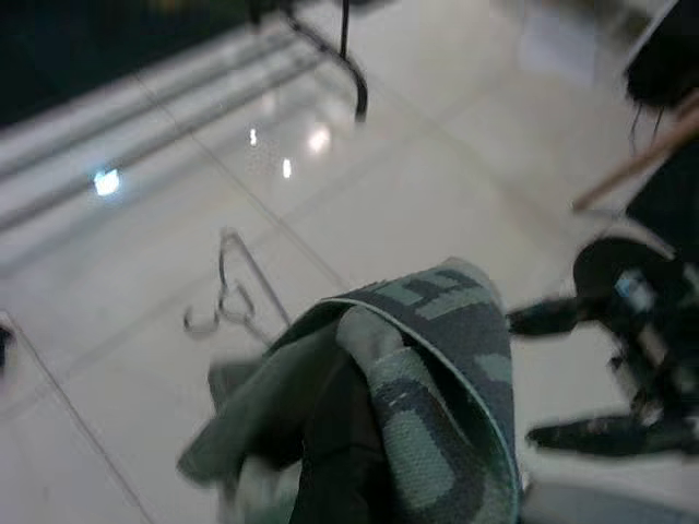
Can you tell me which is farther away, the surface at (336,272) or the surface at (279,119)?
A. the surface at (336,272)
B. the surface at (279,119)
B

Pick the nearer of the surface at (604,251) and the surface at (116,319).
A. the surface at (604,251)
B. the surface at (116,319)
B

Between the surface at (604,251) and the surface at (336,272), what's the distance?
A. 0.319 meters
B. 1.502 meters
C. 0.693 meters
C

What depth would a depth sensor at the camera report for the surface at (671,141)?
A. 0.541 meters
B. 0.981 meters
B

Do you think the surface at (400,443) or the surface at (476,239) is closer to the camera?
A. the surface at (476,239)
B. the surface at (400,443)
B

